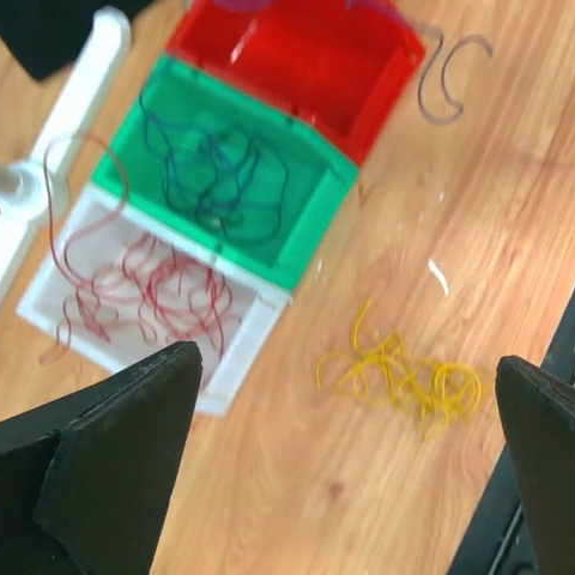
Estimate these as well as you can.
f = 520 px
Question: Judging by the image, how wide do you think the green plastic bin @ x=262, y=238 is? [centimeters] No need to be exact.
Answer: 12 centimeters

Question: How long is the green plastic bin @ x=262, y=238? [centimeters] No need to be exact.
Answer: 18 centimeters

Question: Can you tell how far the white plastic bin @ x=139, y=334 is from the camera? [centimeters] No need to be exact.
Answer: 47 centimeters

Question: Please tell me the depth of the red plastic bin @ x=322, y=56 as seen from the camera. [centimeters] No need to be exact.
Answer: 48 centimeters

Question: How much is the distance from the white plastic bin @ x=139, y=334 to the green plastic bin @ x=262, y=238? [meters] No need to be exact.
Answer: 0.14 meters

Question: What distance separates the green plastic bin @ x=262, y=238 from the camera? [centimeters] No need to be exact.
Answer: 47 centimeters

